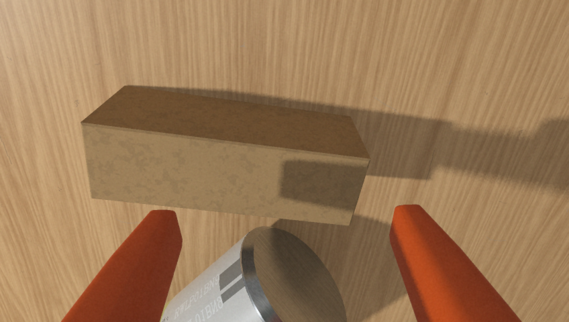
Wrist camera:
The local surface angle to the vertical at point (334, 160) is 89 degrees.
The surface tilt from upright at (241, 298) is 37 degrees.
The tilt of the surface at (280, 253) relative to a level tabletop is 90 degrees.
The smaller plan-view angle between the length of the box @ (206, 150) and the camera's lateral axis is 9 degrees.
